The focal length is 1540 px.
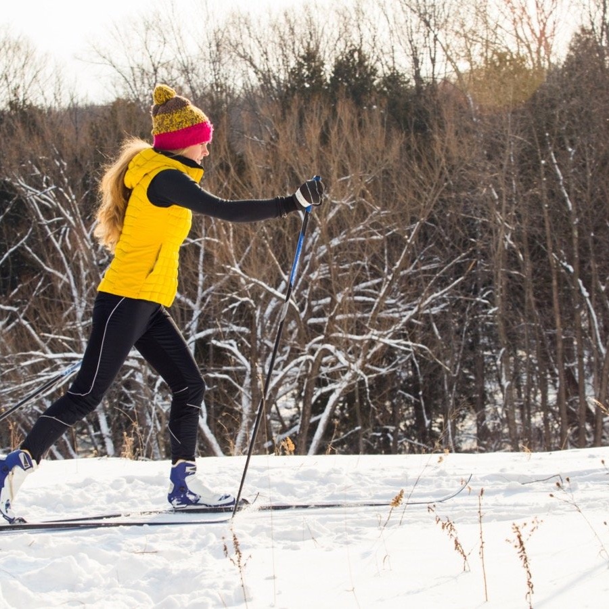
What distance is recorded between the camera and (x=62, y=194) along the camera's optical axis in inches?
1490

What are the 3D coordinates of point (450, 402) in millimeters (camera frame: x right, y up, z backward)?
(3713, -2478, -38906)

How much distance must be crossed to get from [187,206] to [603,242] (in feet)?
102

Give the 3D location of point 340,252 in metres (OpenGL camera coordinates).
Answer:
(0.81, 1.15, -34.19)

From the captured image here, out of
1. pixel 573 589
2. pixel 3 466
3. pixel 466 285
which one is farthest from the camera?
pixel 466 285

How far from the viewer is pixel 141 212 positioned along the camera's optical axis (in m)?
6.92

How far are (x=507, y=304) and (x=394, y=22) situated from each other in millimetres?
14066

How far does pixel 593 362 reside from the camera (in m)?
38.7

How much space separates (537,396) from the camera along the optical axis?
43187 millimetres

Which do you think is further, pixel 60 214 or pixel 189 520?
pixel 60 214

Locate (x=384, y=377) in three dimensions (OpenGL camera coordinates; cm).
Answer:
(206, -187, -3944)

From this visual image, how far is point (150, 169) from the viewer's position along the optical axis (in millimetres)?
6871

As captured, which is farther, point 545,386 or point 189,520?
point 545,386

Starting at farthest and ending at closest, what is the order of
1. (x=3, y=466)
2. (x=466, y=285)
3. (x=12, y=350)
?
(x=466, y=285) > (x=12, y=350) > (x=3, y=466)

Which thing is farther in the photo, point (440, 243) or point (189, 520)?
point (440, 243)

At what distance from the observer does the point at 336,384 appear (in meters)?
33.0

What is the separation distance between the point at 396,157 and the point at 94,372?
2898cm

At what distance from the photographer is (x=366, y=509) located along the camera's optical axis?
7020mm

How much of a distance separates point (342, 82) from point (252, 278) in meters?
13.1

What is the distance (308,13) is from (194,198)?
42085 mm

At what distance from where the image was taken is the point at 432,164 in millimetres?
37094

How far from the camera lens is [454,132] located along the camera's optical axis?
120 feet

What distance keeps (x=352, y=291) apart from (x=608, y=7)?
1074 centimetres
